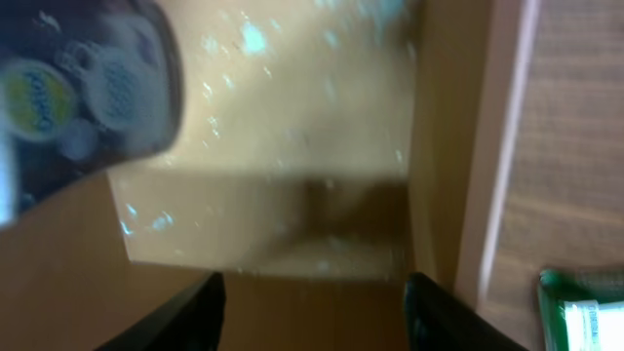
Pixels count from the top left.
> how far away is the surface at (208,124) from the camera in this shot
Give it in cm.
17.3
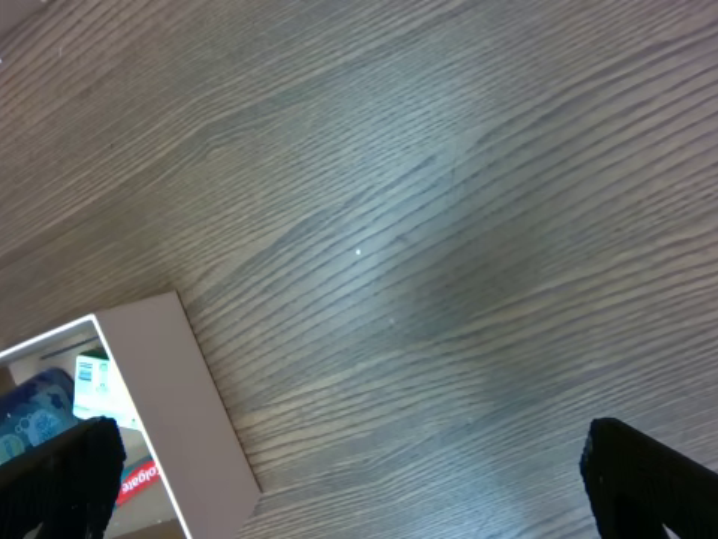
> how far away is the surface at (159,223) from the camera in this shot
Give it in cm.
39.4
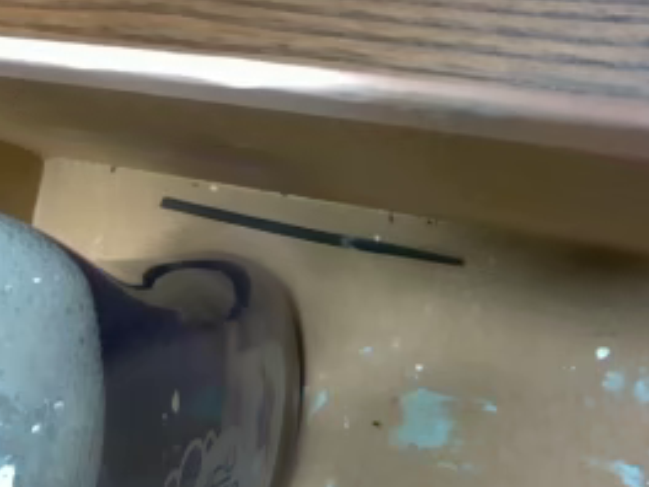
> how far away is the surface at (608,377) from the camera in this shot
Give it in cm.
16.7
